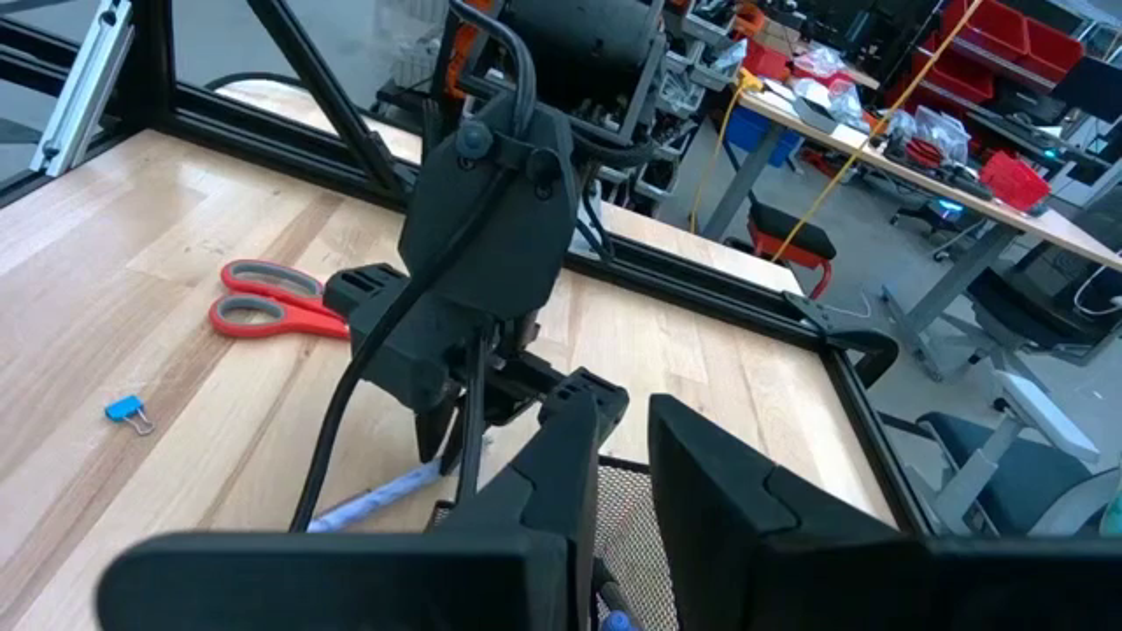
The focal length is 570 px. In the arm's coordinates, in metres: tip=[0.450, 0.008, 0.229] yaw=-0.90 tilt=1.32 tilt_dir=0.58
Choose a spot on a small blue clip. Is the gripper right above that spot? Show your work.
Small blue clip: at (123, 412)
Where the gripper would land: below the picture
Offset right in the picture ≈ -0.190 m
Offset up in the picture ≈ 0.140 m
Picture right, in the arm's axes = (cos(yaw), sin(yaw)) = (cos(-0.90), sin(-0.90)) = (0.622, -0.783)
Picture up, in the arm's axes = (-sin(yaw), cos(yaw)) = (0.783, 0.622)
Move = offset right * picture right + offset up * picture up = -0.190 * (0.622, -0.783) + 0.140 * (0.783, 0.622) = (-0.009, 0.236) m
New position = tip + move = (0.450, 0.008) + (-0.009, 0.236) = (0.441, 0.244) m
Length of the move = sqrt((-0.009)^2 + 0.236^2) = 0.236 m
Lined up (within 0.02 m)? 0.236 >= 0.02, so no
